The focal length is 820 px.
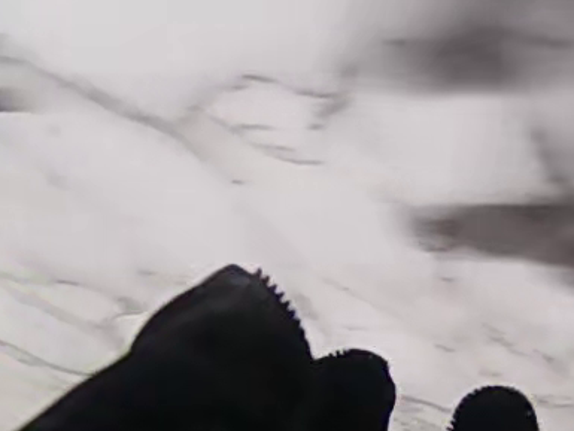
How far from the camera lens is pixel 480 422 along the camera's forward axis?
0.132 metres

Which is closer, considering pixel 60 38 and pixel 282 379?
pixel 282 379

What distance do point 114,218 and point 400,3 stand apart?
0.376ft

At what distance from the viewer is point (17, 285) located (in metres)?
0.287

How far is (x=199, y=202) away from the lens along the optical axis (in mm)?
187

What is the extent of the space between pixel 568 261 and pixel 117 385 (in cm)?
10.6

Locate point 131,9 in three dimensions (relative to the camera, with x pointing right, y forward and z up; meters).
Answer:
(-0.022, 0.137, 0.030)

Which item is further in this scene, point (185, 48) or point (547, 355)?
point (547, 355)

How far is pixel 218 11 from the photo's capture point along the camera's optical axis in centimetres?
13.0

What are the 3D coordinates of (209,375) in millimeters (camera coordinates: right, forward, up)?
(-7, 78, -15)

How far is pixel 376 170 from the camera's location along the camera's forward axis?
151 mm

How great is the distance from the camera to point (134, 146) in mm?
176

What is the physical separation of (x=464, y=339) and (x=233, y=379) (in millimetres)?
134

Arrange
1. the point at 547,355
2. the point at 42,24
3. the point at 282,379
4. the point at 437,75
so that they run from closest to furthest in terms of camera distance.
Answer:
1. the point at 282,379
2. the point at 437,75
3. the point at 42,24
4. the point at 547,355

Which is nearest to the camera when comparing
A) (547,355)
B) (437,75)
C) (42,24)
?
(437,75)

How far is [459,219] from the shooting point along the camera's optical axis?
155mm

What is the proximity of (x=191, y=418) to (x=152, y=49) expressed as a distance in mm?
86

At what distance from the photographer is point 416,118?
0.134m

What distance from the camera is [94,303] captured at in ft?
0.908

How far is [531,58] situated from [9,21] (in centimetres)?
8.8

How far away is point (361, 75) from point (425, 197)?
1.25 inches

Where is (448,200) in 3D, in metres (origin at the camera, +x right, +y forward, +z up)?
(0.030, 0.150, 0.003)
